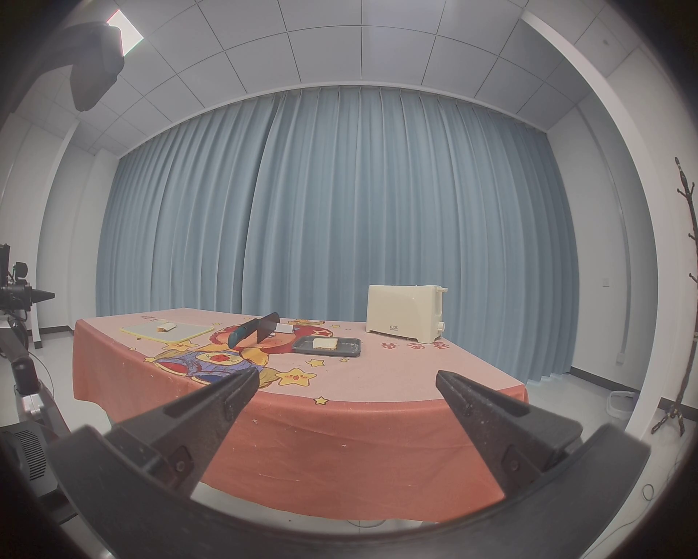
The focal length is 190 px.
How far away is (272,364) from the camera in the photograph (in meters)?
0.325

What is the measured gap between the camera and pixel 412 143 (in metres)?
1.319

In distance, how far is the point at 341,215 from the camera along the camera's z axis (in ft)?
4.326

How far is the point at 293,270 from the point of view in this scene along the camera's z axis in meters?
1.320

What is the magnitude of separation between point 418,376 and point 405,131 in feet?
5.900

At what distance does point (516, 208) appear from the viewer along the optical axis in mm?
1255

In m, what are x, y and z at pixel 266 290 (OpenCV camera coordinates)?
(-0.602, 0.080, 1.316)

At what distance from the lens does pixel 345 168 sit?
4.397ft

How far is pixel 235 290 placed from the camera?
4.251 ft

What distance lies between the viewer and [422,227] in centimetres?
130.4

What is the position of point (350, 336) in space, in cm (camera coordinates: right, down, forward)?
(0.5, 17.0, 56.0)

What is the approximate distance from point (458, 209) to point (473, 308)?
0.763 meters

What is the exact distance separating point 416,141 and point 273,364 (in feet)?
5.902

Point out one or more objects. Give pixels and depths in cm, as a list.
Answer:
- plate [348, 347]: 42.8 cm

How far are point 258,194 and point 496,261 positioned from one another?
6.358 feet
